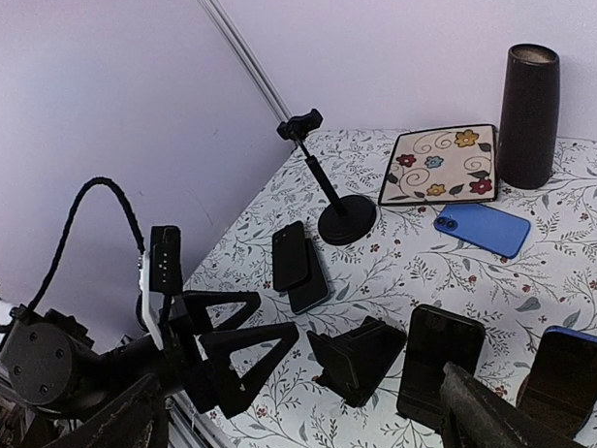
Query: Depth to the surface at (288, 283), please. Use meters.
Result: Somewhere near 0.556 m.
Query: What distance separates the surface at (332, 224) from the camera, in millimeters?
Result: Looks like 597 mm.
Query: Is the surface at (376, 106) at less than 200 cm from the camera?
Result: Yes
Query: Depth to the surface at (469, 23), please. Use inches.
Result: Looks like 16.9 in.
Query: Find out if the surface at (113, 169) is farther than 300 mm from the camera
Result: Yes
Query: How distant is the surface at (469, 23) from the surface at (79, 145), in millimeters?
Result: Approximately 783 mm.
